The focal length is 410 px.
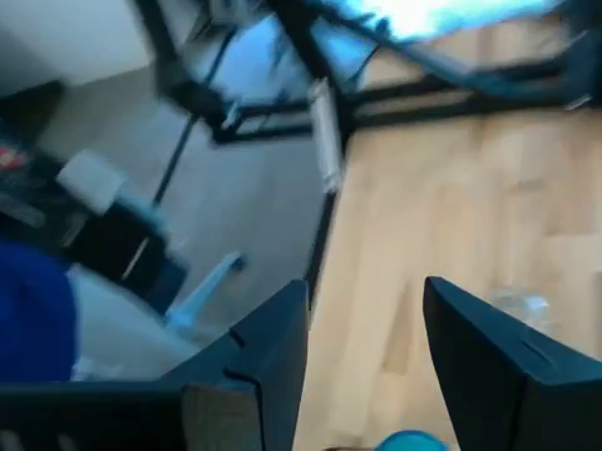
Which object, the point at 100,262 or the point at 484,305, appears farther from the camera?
the point at 100,262

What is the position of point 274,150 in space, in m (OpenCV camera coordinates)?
(-0.127, -0.362, 1.994)

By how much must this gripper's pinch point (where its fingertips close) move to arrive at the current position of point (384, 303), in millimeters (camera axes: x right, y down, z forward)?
(84, 77, 382)

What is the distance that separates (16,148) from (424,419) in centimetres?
118.2

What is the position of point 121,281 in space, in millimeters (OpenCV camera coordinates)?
(-458, 143, 1073)

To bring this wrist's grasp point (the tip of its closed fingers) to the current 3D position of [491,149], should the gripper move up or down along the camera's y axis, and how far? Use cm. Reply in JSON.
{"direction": "up", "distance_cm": 11.8}

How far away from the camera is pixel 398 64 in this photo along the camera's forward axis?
0.664 m

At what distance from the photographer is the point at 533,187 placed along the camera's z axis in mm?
469

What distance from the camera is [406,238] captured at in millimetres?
517

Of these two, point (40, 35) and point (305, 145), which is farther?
point (40, 35)

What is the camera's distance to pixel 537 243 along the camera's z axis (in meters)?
0.437

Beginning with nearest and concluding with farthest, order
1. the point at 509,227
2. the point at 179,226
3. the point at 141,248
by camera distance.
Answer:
1. the point at 509,227
2. the point at 141,248
3. the point at 179,226

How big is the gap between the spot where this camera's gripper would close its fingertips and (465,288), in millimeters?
388

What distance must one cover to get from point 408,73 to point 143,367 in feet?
2.091

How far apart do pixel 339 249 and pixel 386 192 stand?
0.105 metres

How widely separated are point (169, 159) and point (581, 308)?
234.4 cm

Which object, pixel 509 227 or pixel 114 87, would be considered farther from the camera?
pixel 114 87

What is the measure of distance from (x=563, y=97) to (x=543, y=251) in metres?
0.206

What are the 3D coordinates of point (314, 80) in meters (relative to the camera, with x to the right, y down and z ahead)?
(0.020, -0.208, 0.586)

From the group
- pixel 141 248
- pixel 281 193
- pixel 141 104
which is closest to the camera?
pixel 141 248

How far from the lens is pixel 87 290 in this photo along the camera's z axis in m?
0.614

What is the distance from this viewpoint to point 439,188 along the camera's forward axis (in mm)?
529

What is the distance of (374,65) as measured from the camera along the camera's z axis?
689 mm

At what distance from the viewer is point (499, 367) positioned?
0.064 m

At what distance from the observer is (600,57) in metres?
0.438

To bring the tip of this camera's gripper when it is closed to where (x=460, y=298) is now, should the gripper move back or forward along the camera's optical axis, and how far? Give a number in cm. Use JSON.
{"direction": "back", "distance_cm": 2.0}

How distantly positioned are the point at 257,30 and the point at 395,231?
242.1cm
